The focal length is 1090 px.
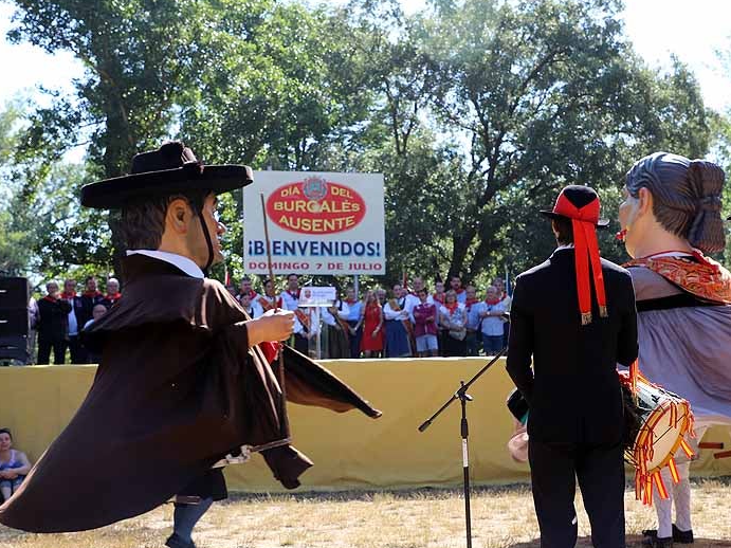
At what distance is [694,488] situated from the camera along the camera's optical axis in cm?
1079

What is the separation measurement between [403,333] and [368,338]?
0.52 meters

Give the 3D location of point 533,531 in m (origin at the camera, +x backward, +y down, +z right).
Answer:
(-8.25, 1.97, 1.29)

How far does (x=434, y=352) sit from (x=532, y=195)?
610 inches

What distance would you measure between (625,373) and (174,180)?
7.81 ft

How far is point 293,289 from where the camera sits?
16014 millimetres

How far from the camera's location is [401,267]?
100ft

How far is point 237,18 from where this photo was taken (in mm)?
30727

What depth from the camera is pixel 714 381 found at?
263 inches

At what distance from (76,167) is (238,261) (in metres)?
23.5

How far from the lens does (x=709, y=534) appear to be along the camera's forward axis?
7915 millimetres

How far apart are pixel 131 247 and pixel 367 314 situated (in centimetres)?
1060

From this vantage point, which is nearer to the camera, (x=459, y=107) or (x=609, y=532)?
(x=609, y=532)

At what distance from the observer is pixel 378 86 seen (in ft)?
110

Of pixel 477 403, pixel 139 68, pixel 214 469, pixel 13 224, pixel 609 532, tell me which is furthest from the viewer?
pixel 13 224

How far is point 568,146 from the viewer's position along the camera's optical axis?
29.9 m

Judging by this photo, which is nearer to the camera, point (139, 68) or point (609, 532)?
point (609, 532)

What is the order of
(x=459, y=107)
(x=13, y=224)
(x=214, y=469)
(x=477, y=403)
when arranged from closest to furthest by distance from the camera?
(x=214, y=469) < (x=477, y=403) < (x=459, y=107) < (x=13, y=224)

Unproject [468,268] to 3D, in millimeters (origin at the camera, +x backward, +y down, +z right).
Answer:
(-31656, -170, 2998)

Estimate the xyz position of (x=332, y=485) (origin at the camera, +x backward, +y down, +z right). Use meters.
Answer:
(-11.62, 2.26, -0.35)

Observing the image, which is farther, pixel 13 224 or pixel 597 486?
pixel 13 224

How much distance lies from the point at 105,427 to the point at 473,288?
41.3ft

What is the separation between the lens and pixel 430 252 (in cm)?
3139
